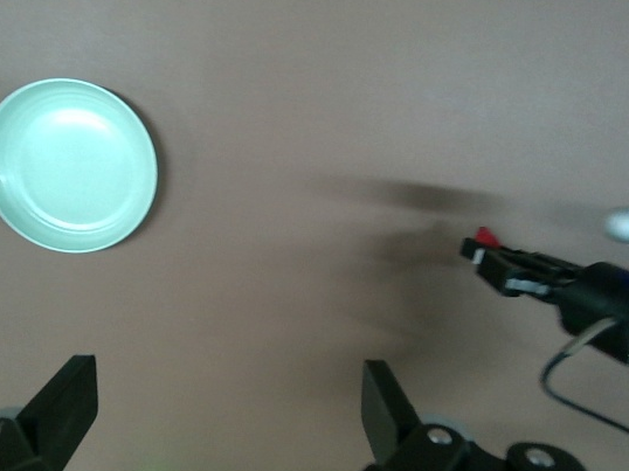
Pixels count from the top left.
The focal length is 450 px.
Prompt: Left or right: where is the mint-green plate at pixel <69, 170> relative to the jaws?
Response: Left.

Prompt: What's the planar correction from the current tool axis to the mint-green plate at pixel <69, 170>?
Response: Left 8 in and up 3 in.

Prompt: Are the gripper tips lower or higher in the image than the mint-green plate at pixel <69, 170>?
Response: Lower.

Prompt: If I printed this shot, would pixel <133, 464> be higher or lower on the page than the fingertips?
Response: Lower.

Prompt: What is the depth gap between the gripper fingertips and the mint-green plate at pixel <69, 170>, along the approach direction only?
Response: About 15 in.

